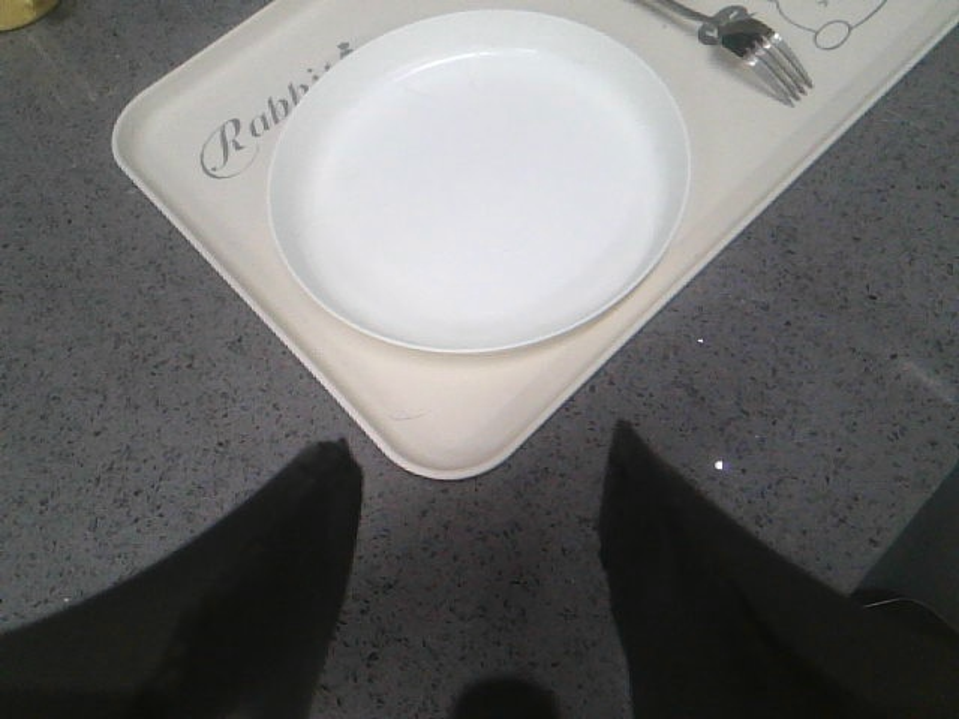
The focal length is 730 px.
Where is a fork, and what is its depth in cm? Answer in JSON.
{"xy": [730, 29], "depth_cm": 35.1}
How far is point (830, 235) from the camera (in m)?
0.310
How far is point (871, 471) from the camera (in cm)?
26.6
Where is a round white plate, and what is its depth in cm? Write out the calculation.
Pixel: (481, 176)
Opposite edges: (270, 181), (688, 181)
Apparent size = 688 - 270 = 418 px
Real size ≈ 18.5 cm
Distance = focal length * real size / apparent size = 730 * 18.5 / 418 = 32.3 cm
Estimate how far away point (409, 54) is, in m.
0.365
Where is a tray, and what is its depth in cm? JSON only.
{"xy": [195, 138], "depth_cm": 37.4}
